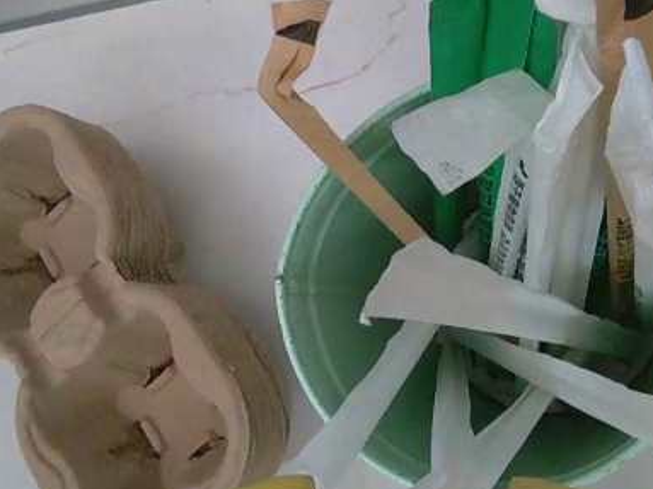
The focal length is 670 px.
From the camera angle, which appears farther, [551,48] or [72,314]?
[72,314]

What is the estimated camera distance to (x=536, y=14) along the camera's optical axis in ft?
0.37

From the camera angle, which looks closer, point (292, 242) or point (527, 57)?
point (527, 57)

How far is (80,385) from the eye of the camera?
31.9 cm

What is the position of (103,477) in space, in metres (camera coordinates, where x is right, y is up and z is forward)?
(-0.099, -0.104, 0.306)

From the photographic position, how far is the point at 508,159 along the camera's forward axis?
0.488 feet

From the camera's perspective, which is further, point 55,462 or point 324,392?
point 55,462

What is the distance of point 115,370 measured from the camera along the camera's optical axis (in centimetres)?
31.9

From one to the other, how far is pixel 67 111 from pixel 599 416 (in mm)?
376

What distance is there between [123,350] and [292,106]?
0.638ft

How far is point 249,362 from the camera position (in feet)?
0.94

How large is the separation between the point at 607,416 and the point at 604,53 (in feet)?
0.27

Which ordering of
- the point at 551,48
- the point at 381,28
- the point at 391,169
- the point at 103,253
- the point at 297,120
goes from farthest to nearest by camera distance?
the point at 381,28, the point at 103,253, the point at 391,169, the point at 297,120, the point at 551,48

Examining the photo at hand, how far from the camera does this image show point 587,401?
0.14 metres

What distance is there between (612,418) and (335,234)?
3.41 inches

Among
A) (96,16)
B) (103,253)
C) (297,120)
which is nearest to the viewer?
(297,120)

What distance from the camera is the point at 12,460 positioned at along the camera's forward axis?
0.41 m

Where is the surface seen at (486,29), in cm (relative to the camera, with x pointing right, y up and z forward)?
(3.1, 4.1, 12.7)

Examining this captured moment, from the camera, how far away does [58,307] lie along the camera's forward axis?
0.31 metres

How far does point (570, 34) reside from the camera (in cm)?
9.7

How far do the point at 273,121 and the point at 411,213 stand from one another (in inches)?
7.47

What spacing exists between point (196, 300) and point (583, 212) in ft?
0.64

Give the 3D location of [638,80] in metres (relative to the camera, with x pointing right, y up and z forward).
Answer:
(0.039, 0.020, 0.080)
